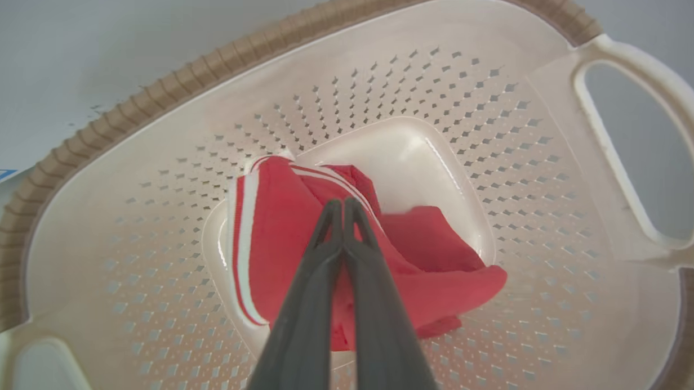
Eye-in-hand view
Q1. What's the straight distance from point (52,206) over to point (643,241)? In cm, please. Round it. Leave out the unit.
A1. 30

Q2. What's the straight distance from point (537,144) over to point (637,170)? In cm, please. Round it. Leave out the unit.
A2. 20

Q3. What's the straight distance from point (356,156) over to point (399,192)? In cm, please. Round it. Leave out the unit.
A3. 6

Q4. What is the depth value of point (537,144)? In cm, please. Round it. Leave out the unit.
A4. 18

